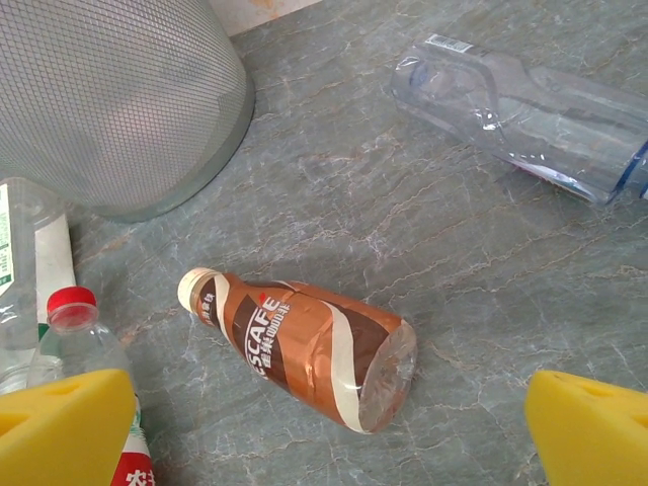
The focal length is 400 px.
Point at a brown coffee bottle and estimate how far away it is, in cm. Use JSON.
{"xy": [304, 344], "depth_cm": 18.9}
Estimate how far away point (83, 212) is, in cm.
40.5
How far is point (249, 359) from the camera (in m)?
0.213
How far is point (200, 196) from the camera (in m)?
0.352
